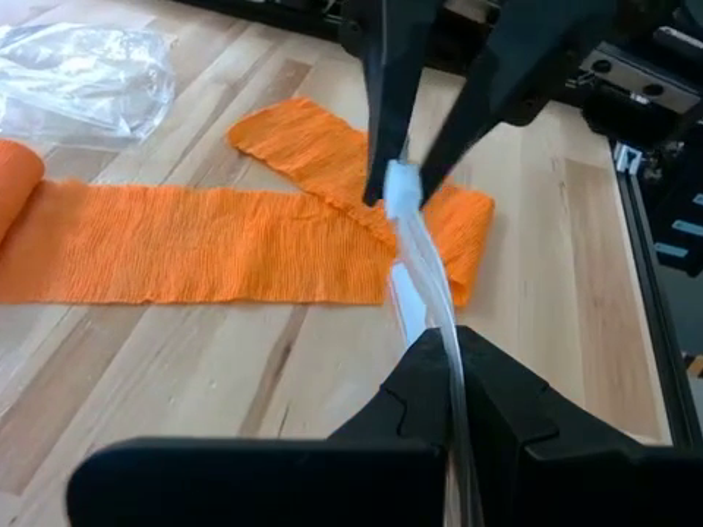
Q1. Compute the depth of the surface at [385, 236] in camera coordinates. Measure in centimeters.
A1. 34.5 cm

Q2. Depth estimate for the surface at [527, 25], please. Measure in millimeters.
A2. 132 mm

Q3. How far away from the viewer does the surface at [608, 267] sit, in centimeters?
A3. 35.5 cm

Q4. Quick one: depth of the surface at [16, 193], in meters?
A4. 0.313 m

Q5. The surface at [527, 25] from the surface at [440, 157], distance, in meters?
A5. 0.045 m

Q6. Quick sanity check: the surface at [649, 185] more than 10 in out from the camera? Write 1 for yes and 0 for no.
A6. 1

